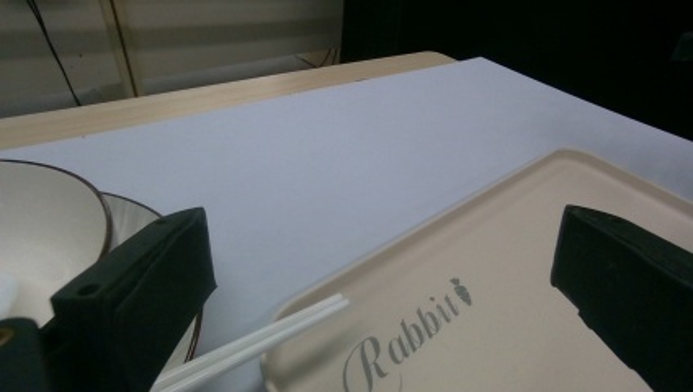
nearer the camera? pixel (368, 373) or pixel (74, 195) pixel (74, 195)
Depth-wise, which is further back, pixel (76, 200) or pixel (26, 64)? pixel (26, 64)
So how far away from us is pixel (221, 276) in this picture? 21.1 cm
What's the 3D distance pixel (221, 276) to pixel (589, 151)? 41.6 cm
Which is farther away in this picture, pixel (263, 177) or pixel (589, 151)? pixel (589, 151)
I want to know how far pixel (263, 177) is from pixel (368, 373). 17.2 cm
